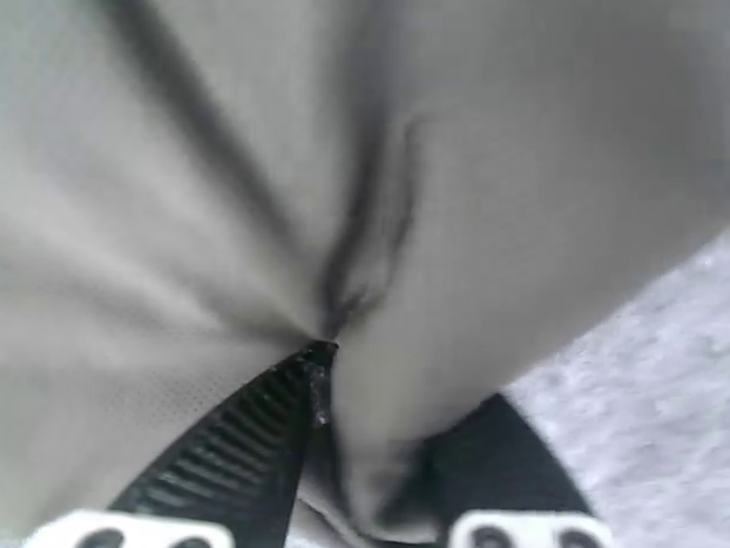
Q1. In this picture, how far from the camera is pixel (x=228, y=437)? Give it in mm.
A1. 96 mm

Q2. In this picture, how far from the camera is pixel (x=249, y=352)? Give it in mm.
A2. 134 mm

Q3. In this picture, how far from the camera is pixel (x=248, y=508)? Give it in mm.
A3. 83 mm

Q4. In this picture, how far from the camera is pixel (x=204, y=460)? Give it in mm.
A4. 91 mm

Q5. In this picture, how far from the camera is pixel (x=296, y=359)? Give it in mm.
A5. 123 mm

